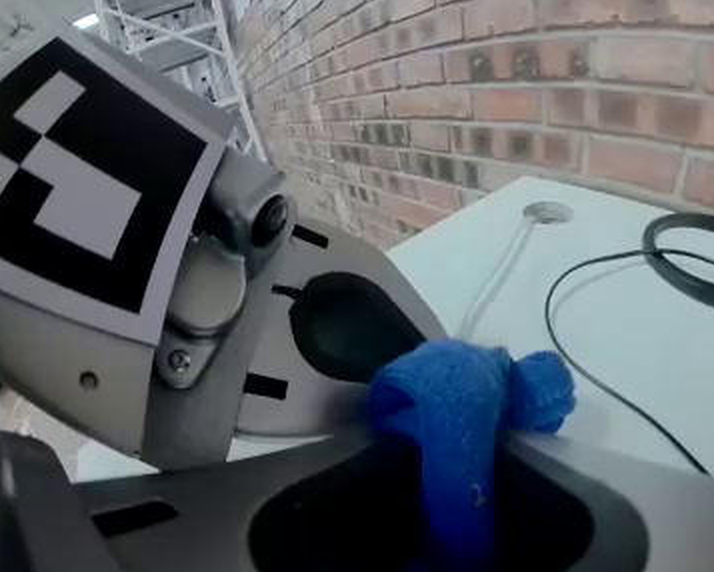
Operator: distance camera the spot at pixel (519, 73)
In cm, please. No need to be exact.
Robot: 30 cm
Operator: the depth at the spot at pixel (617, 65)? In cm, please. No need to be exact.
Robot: 19 cm
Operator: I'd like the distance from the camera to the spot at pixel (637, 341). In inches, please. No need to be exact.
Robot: 5 in
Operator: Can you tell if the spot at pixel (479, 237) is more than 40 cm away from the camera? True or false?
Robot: false
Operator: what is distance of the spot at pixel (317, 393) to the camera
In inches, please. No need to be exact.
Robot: 4 in
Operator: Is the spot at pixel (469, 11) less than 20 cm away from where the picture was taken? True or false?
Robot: false
